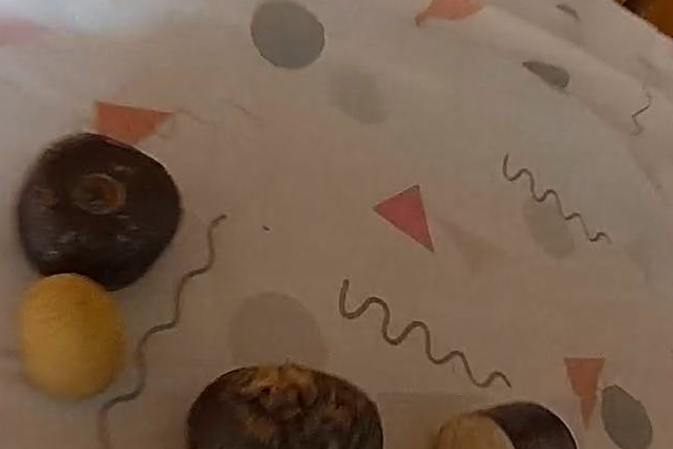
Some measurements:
Question: Which is the smaller physical object here, the yellow fruit at column 72, row 334 or the dark round root?
Answer: the yellow fruit

Question: With the dark round root as the goal, is the required motion of the yellow fruit at column 72, row 334 to the left or to the right in the image?
Answer: right

Question: Relative to the photo, should the dark round root be pushed down or up so it arrives at the yellow fruit at column 72, row 334?
Answer: up

